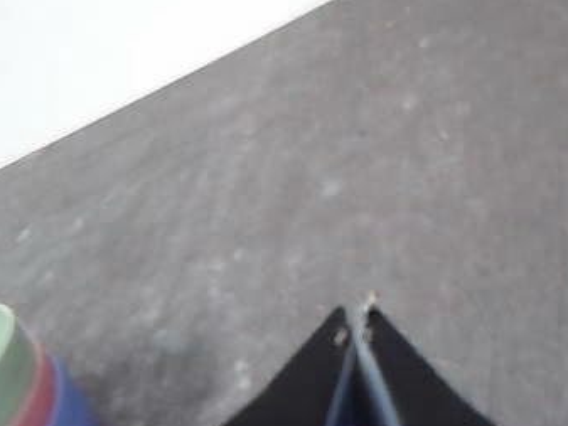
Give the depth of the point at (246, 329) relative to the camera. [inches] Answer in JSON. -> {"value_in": 17.6}
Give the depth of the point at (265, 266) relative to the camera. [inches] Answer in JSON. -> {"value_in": 19.0}
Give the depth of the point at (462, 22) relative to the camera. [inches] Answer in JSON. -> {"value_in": 22.7}
